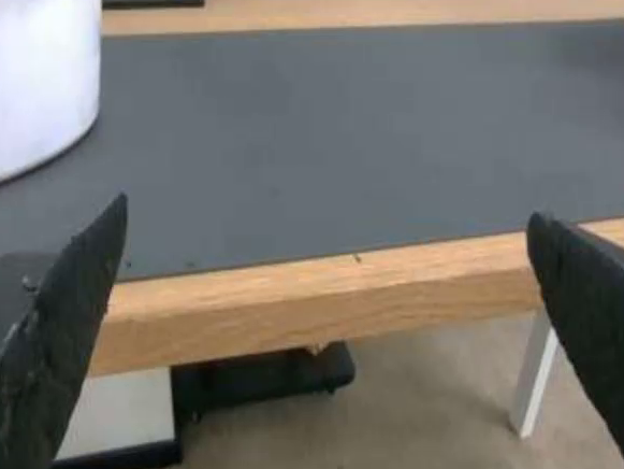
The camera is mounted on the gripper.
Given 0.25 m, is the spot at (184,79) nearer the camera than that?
Nope
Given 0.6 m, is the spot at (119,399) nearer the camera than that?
Nope
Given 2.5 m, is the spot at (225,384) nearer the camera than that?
Yep
